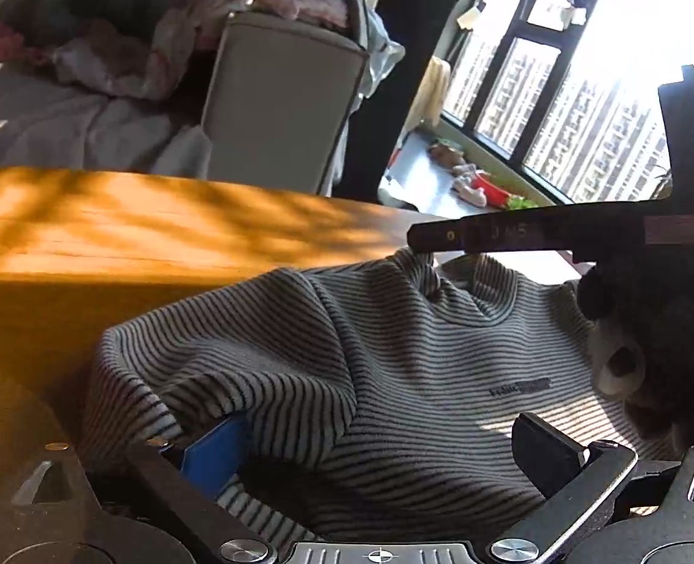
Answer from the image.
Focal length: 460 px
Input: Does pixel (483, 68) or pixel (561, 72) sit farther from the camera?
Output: Pixel (483, 68)
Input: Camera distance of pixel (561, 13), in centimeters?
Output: 238.1 centimeters
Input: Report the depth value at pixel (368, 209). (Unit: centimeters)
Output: 42.8 centimeters
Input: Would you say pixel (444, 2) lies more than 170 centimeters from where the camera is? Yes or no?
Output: No
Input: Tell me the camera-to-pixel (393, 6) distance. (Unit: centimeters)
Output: 108.9 centimeters
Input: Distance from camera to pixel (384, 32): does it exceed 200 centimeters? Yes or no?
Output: No
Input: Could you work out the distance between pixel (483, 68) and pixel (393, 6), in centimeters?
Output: 262.9 centimeters
